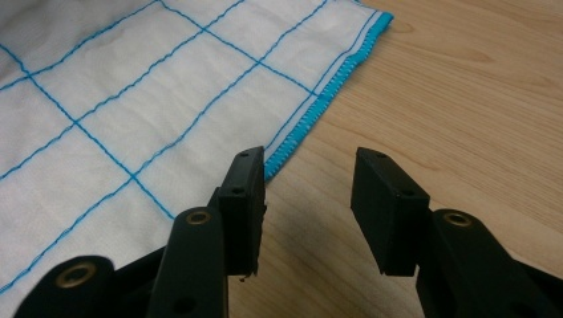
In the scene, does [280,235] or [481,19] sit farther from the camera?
[481,19]

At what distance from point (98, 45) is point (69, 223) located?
0.112 metres

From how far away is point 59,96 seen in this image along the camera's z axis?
152mm

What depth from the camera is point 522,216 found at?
4.98 inches

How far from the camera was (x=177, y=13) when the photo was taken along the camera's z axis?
0.188 meters

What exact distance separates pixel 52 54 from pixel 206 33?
3.57 inches

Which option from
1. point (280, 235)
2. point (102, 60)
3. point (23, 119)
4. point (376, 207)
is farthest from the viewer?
point (102, 60)

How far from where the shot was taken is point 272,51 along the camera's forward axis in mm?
172

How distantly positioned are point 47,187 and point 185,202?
62 millimetres

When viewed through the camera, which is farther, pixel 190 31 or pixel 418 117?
pixel 190 31

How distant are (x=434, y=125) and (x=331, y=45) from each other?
74mm

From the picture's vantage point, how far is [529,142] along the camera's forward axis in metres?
0.146

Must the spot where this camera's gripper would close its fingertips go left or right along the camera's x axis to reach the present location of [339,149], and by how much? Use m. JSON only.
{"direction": "right", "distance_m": 0.020}

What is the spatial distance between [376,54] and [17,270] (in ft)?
0.663

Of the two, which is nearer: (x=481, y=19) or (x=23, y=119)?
(x=23, y=119)

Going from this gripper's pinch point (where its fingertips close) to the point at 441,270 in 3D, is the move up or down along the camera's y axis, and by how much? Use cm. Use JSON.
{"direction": "down", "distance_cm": 1.8}

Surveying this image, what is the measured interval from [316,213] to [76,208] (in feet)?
0.336

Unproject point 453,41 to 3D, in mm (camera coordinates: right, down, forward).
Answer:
(111, -76, 184)

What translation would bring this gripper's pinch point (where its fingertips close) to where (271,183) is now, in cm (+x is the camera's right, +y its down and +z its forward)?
(-1.3, 0.5, 2.0)

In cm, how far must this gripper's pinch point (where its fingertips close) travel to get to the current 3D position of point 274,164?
2.6

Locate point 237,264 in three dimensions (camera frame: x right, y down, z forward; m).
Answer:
(-0.011, 0.027, 0.073)

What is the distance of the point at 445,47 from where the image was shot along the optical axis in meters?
0.181

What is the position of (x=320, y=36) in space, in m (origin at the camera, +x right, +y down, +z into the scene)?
(0.024, -0.075, 0.175)

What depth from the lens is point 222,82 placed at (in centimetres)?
15.9

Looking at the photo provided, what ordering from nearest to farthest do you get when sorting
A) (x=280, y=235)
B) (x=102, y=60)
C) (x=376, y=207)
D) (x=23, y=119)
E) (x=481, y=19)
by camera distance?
(x=376, y=207) → (x=280, y=235) → (x=23, y=119) → (x=102, y=60) → (x=481, y=19)

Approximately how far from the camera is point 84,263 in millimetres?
56

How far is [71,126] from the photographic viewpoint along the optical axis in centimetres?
14.3
